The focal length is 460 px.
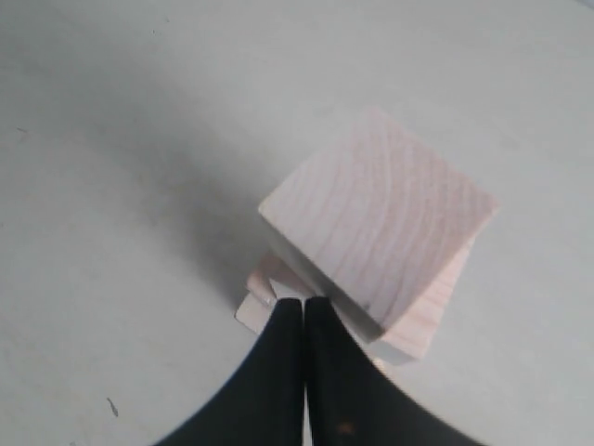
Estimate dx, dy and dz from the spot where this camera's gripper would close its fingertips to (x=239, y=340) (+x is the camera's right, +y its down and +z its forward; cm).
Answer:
(-4.0, 5.9, 19.4)

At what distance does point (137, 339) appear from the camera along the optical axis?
1.045 feet

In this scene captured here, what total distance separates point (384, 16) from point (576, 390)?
32.1 centimetres

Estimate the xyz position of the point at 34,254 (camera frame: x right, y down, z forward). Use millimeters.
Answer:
(-195, 36, 346)

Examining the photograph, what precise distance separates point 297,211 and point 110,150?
0.31m

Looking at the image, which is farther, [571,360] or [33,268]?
[33,268]

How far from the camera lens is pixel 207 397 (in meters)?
0.30

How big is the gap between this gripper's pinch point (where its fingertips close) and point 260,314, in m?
0.13

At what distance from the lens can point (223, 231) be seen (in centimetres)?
34.2

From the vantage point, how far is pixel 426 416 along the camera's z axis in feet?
0.22

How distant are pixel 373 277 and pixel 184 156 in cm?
29.5

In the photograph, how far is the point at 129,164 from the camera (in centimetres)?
36.7

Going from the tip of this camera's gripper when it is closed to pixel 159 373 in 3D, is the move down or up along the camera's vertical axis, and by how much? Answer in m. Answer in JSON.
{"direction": "down", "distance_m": 0.079}

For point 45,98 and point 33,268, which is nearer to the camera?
point 33,268

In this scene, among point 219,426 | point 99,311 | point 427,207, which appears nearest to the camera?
point 219,426

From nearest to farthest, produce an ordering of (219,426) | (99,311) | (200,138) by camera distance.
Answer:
(219,426) → (99,311) → (200,138)

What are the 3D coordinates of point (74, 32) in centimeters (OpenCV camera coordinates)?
(-20.0, -15.6, 41.8)

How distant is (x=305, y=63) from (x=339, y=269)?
0.32 meters

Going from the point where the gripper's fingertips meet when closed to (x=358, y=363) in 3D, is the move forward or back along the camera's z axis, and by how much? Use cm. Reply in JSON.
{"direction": "back", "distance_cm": 3.6}

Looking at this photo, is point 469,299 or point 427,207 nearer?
point 427,207

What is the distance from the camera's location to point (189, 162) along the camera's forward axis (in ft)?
1.20

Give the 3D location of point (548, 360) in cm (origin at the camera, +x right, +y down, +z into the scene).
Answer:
(16.3, 10.0, 29.9)

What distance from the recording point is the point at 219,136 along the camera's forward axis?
0.37m

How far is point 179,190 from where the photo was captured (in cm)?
35.7

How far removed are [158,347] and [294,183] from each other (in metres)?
0.25

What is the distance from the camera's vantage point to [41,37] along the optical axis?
16.45 inches

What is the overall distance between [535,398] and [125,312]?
0.28m
